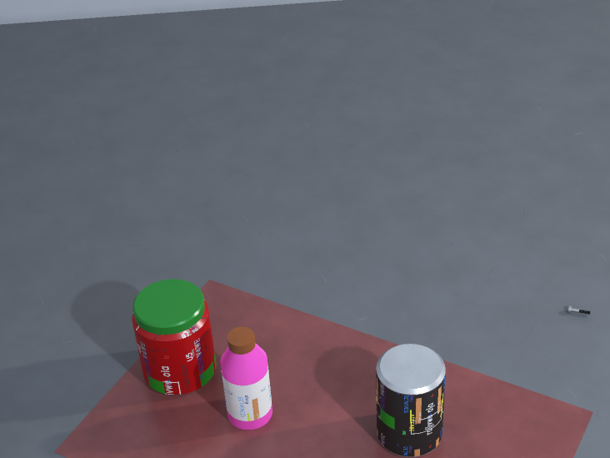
**Question:** Is the jar at x=173, y=336 more than 2.4m from where the picture was taken?
**Answer:** no

**Question:** how far between the jar at x=173, y=336 and the bottle at x=246, y=380
A rough figure will do. Tell me briefly.
**Answer:** Roughly 0.1m.

**Question:** Camera-to-pixel x=167, y=288 range? A rough figure will do. Tell me briefly.
**Answer:** Looks like 1.2m.

**Question:** I'm trying to figure out if pixel x=292, y=213 or the bottle at x=246, y=380 is closer to the camera. Which? Tell me briefly.
**Answer:** The bottle at x=246, y=380.

